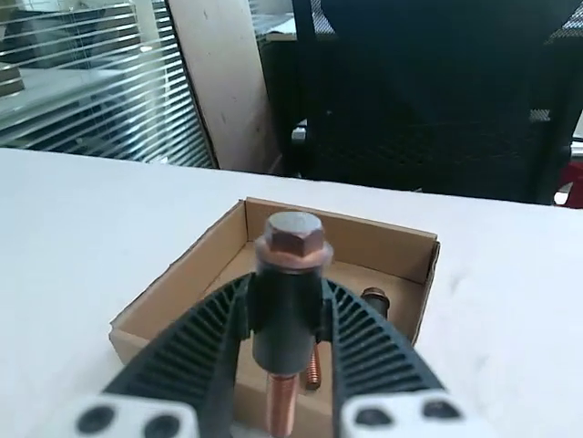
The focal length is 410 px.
Q1. How far off is the cardboard box at (364,239) from whoever took this picture (mm)?
A1. 322 mm

Q2. quick check: the point at (31,400) or the point at (205,327) closer to cam?
A2. The point at (205,327)

Q3. How far is the point at (102,401) located from the cardboard box at (364,239) (mm)?
A3. 261 mm

